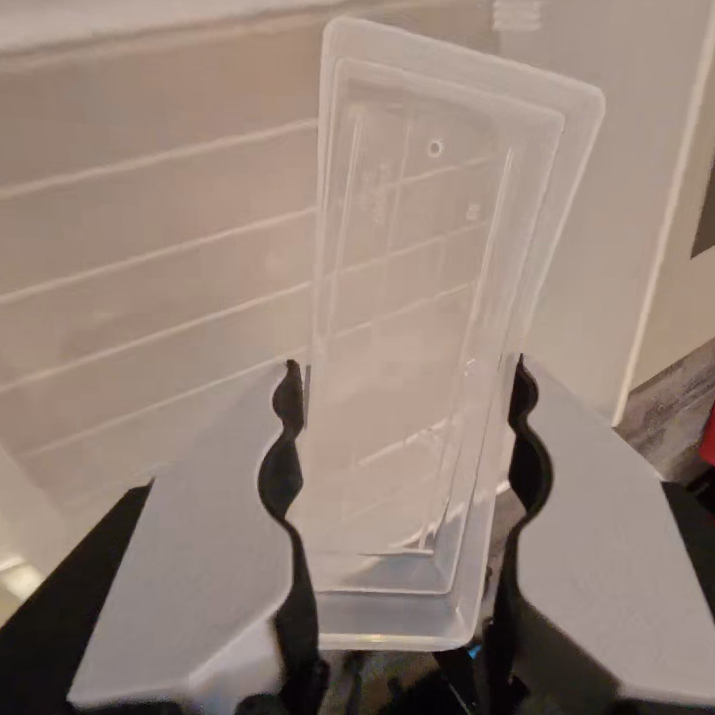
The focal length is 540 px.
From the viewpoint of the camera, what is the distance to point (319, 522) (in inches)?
6.11

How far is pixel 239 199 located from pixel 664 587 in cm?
22.1

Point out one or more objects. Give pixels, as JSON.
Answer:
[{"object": "clear plastic drawer", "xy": [426, 224]}, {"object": "large clear plastic bin", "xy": [110, 224]}]

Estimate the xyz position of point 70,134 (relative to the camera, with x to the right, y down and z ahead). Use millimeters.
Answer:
(-97, -74, 210)

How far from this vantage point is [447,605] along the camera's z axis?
14.7 cm

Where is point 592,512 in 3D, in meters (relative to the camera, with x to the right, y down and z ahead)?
(0.037, 0.025, 0.080)

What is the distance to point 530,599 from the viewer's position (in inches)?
2.62

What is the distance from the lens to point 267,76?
230 millimetres

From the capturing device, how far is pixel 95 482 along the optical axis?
10.81 inches

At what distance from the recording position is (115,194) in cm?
22.4

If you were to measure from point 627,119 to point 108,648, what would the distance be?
0.249 m

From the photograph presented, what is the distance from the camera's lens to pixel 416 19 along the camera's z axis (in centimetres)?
24.5

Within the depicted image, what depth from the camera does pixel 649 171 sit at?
0.732ft
